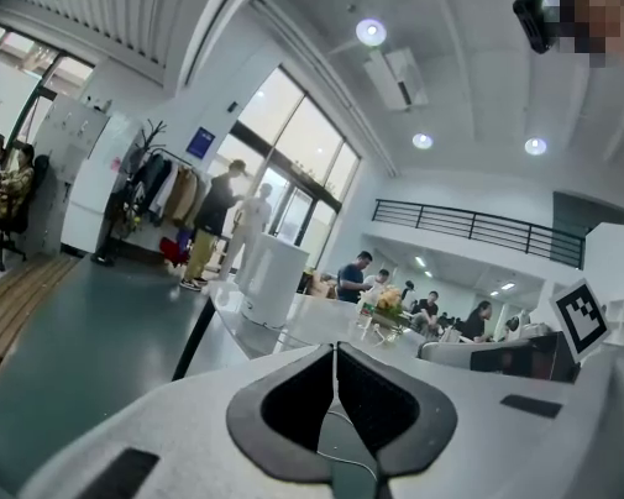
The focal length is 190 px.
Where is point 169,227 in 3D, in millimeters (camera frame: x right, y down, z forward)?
(-2274, -346, 2627)

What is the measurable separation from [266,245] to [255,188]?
3.73 meters

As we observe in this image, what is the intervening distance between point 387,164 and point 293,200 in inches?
143.04

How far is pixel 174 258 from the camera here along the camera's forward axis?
2582 millimetres

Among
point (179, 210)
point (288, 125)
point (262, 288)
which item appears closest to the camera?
point (262, 288)

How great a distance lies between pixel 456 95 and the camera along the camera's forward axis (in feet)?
9.68

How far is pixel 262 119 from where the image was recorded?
3456 mm

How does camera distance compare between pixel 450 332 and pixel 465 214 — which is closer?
pixel 450 332

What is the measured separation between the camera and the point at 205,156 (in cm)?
279.2

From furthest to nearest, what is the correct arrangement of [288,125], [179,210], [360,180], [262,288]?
[360,180], [288,125], [179,210], [262,288]

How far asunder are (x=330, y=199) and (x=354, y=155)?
1887 mm

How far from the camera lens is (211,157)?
9.445ft

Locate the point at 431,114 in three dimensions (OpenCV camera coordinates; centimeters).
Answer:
(315.1, -369.8, 378.6)

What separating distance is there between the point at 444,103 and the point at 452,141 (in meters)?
1.27

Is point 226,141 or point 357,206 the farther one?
point 357,206

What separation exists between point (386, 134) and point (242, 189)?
4.85 m

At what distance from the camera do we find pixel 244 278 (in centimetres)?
47.7

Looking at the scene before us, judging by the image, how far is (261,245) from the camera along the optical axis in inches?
19.17

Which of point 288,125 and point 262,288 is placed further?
point 288,125

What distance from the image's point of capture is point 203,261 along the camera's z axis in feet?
8.58

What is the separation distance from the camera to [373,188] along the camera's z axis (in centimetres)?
610.6

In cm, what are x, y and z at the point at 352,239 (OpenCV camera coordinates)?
(131.2, -34.2, 589.9)

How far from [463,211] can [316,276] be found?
4.46 m
